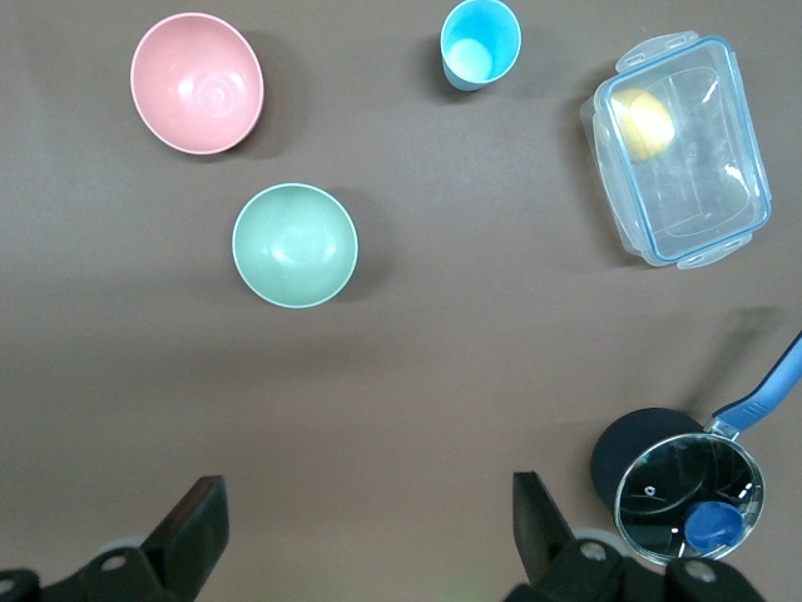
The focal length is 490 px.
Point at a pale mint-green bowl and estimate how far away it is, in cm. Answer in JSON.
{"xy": [293, 241], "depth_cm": 57.3}
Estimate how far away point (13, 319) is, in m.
0.593
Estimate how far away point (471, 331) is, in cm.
60.4
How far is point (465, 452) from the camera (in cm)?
63.3
